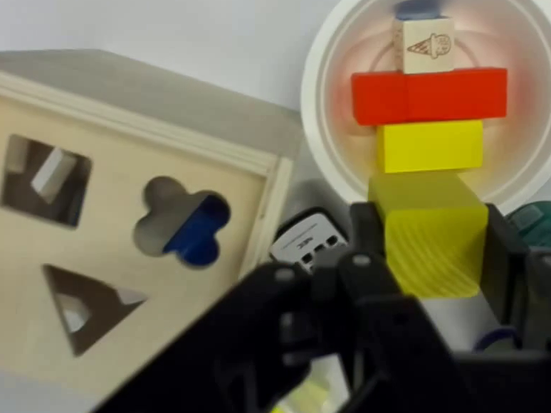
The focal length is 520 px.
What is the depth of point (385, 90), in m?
0.303
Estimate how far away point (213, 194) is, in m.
0.227
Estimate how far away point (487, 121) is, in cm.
32.8
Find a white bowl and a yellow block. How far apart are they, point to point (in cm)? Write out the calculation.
White bowl: pixel (514, 36), depth ≈ 29.7 cm
Yellow block: pixel (419, 146), depth ≈ 31.3 cm
Gap in the image plane ≈ 8.0 cm
Depth gap = 31.3 − 29.7 = 1.6 cm
Total distance = √(gap in the image plane² + depth gap²) = √(8.0² + 1.6²) = 8.2 cm
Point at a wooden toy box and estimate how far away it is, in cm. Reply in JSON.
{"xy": [154, 125], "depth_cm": 20.4}
